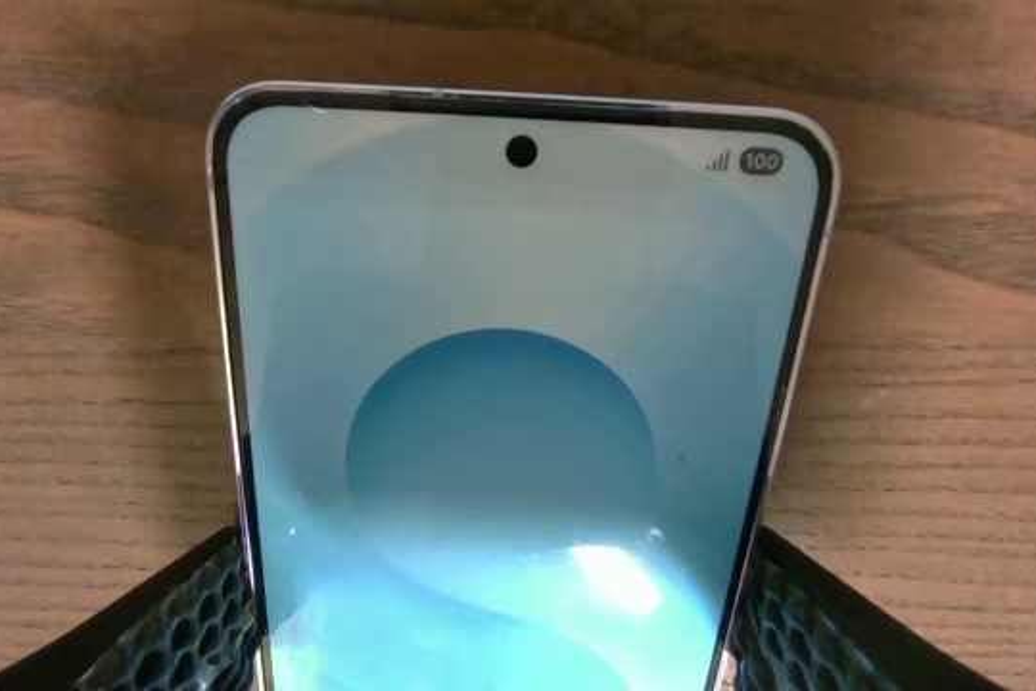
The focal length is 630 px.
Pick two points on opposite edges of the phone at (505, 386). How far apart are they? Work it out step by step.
True size: about 7.1 cm
Edge pixels: (231, 386), (791, 386)
Size in the image = 791 - 231 = 560 px
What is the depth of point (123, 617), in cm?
6.6
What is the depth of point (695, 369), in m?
0.08
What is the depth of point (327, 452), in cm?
8.1
